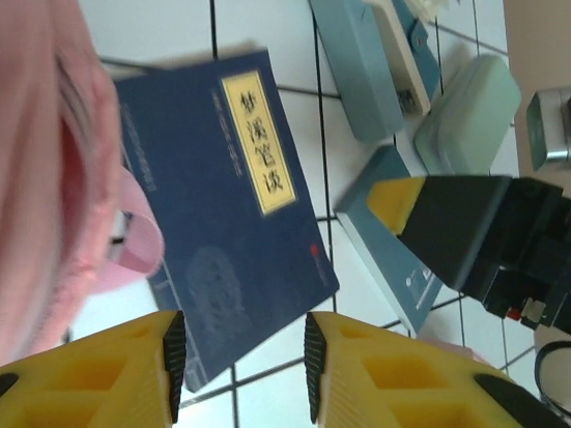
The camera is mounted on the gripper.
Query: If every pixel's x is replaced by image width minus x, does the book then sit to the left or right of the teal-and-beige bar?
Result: Right.
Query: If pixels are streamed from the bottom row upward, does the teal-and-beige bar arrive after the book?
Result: Yes.
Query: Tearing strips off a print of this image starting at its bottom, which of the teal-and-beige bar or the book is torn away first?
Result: The book.
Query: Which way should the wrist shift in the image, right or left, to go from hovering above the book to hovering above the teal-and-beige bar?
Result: Right.
